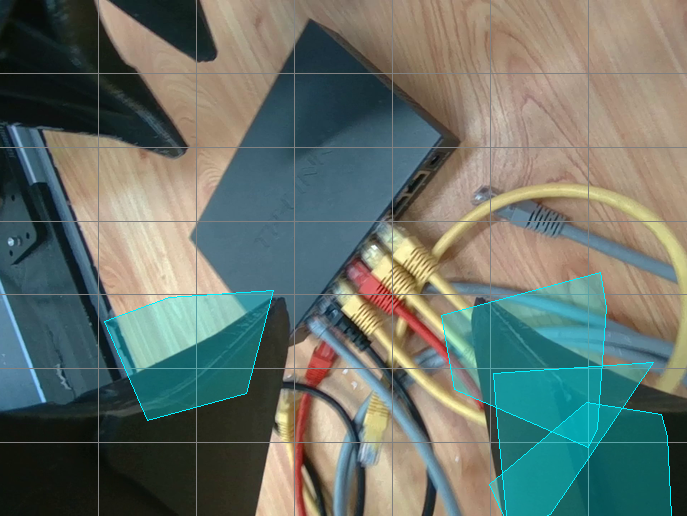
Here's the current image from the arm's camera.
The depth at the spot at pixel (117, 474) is 2 in.
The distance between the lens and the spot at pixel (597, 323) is 8 in.
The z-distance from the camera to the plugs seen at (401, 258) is 9 in.
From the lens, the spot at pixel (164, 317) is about 15 in away.
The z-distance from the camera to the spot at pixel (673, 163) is 7 in.
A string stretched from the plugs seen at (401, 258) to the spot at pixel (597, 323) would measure 4 in.
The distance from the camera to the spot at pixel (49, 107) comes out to 7 in.
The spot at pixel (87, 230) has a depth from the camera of 17 in.
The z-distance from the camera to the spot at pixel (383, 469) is 11 in.
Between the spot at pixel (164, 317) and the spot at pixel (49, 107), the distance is 9 in.
